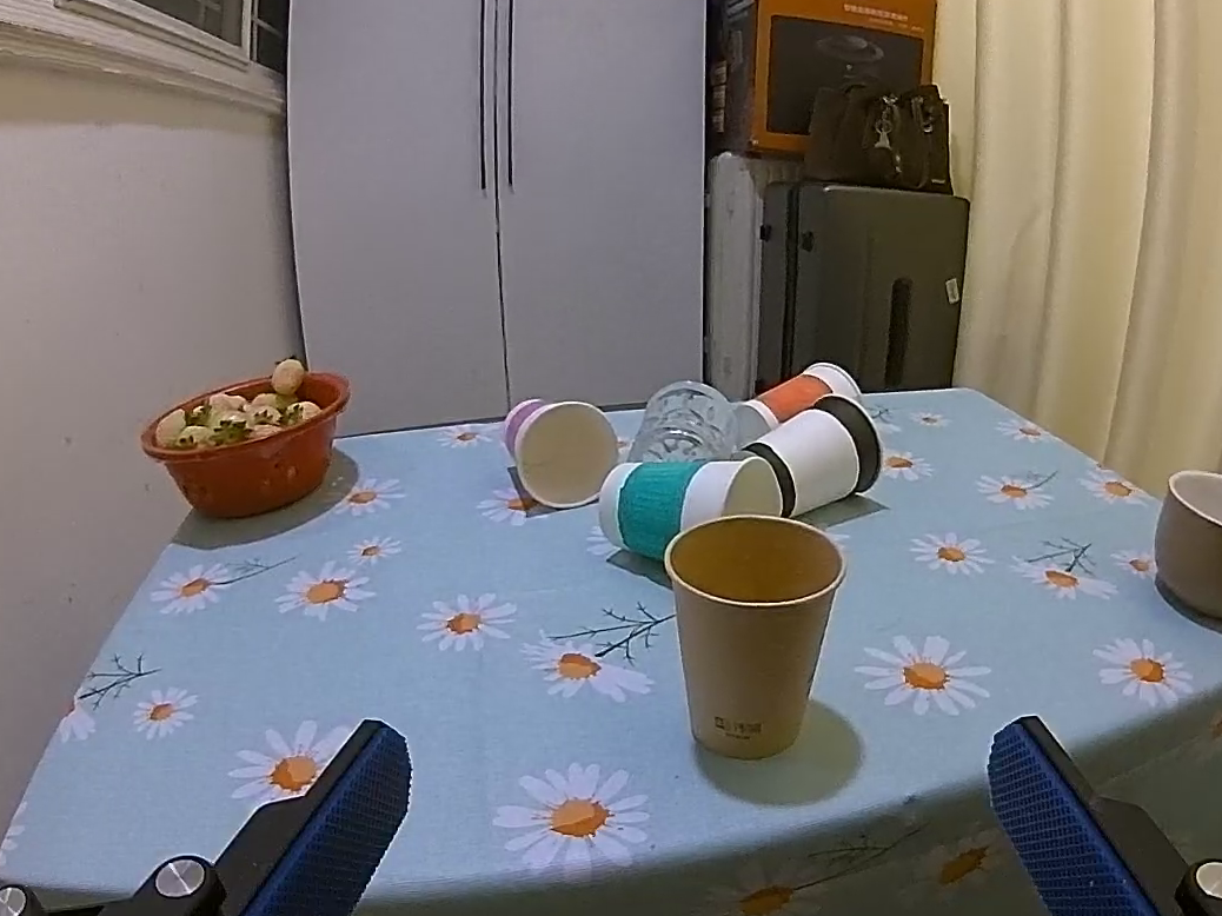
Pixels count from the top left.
the brown paper cup located at column 743, row 670 major axis length: 10.2 centimeters.
the brown paper cup located at column 743, row 670 - width: 5.8 centimeters.
